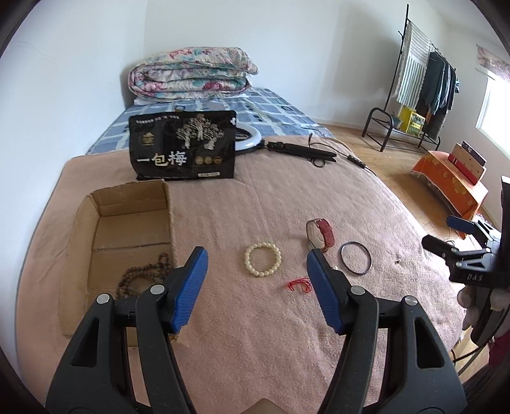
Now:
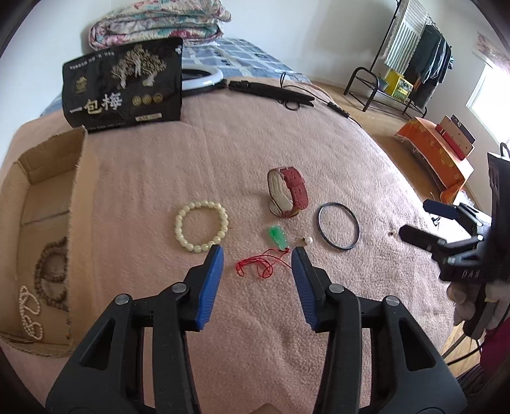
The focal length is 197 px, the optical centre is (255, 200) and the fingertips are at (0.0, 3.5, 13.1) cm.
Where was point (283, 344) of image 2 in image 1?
[318, 337]
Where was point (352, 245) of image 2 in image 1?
[366, 271]
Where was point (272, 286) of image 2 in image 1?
[311, 298]
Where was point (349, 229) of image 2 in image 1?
[363, 260]
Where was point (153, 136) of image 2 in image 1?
[215, 191]
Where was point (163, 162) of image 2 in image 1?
[228, 213]
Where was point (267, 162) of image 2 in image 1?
[304, 214]
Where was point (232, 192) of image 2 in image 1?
[281, 237]
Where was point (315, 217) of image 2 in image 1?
[339, 252]
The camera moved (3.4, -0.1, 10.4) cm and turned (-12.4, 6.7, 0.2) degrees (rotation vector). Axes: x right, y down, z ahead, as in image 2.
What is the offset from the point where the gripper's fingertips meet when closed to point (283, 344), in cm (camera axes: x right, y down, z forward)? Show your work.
In image 1: (318, 337)
Lens distortion: too large to triangulate
Depth by eye ~ 14.9 cm
Right of the camera ~ 2.6 cm
Down from the camera ~ 13.7 cm
From the fingertips = (right, down, depth) - fingertips = (2.6, 13.7, 14.9) - (0.0, 3.5, 13.1) = (2.6, 10.2, 1.8) cm
Between the fingers? no
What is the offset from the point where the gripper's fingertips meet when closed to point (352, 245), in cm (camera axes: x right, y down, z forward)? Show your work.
In image 1: (366, 271)
Lens distortion: too large to triangulate
Depth by eye ~ 22.9 cm
Right of the camera ~ 12.6 cm
Down from the camera ~ 5.8 cm
From the fingertips = (right, down, depth) - fingertips = (12.6, 5.8, 22.9) - (0.0, 3.5, 13.1) = (12.6, 2.3, 9.8) cm
Between the fingers? no
